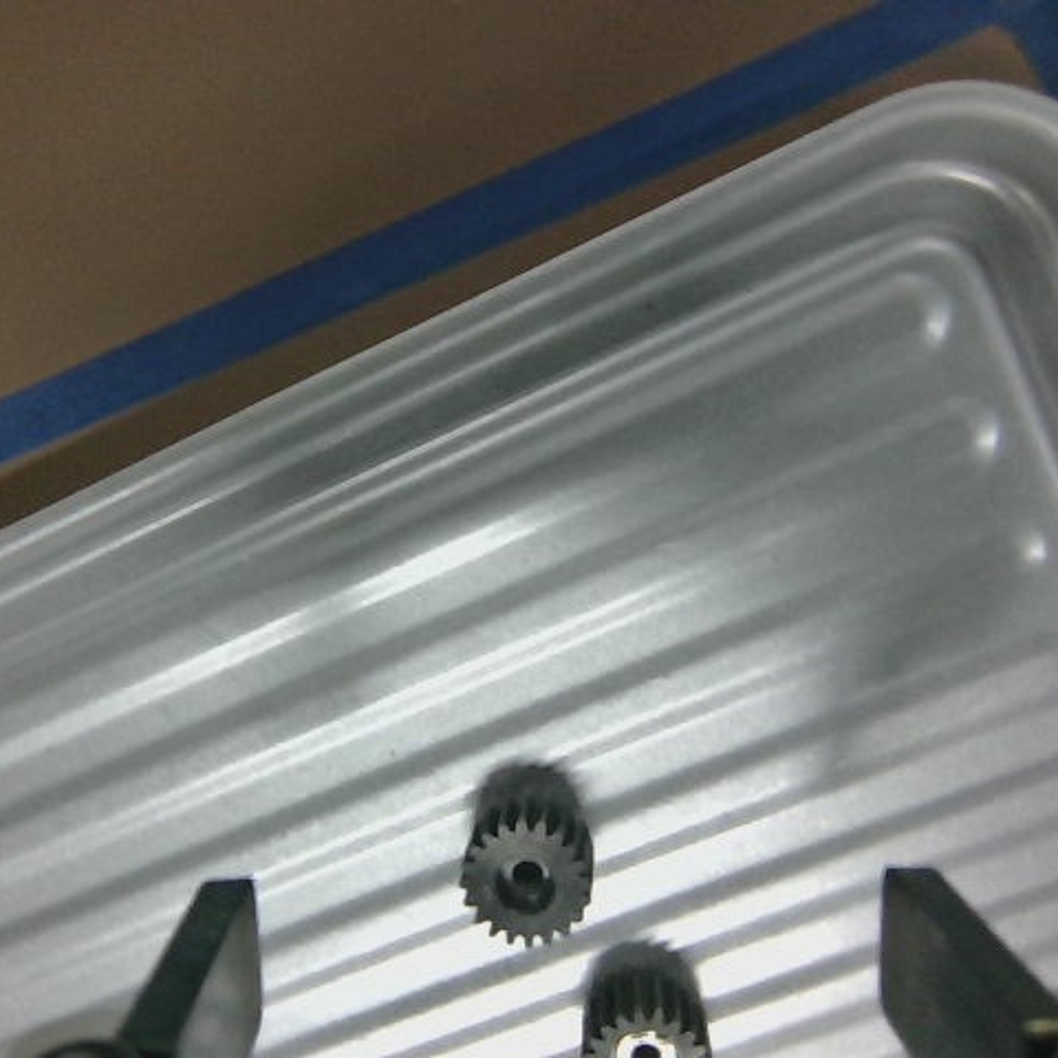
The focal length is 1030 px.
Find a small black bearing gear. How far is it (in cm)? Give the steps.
Position in the image: (530, 860)
Opposite edges: (526, 765), (526, 944)
Apparent size = 944 − 765 = 179 px
Physical size ≈ 2.8 cm
Distance from the camera = focal length × physical size / apparent size = 1030 × 2.8 / 179 = 16.1 cm
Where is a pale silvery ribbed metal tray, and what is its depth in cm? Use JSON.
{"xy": [770, 516], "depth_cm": 16.3}
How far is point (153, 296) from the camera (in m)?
0.168
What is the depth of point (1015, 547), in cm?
16.0
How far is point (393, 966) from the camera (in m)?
0.181
